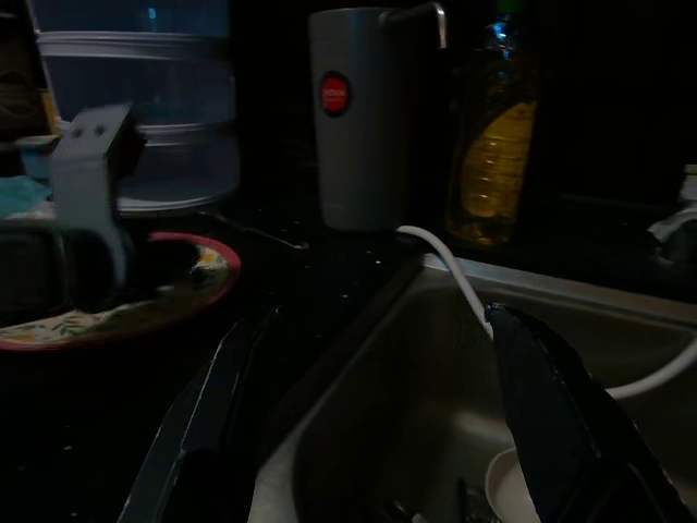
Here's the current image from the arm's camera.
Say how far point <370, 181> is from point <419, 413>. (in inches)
10.5 inches
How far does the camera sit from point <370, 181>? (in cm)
48.8 centimetres
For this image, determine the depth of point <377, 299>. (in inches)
16.0 inches
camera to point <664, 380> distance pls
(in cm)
40.0 centimetres
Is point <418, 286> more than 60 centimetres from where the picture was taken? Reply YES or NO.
NO
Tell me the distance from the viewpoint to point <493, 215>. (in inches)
19.4 inches
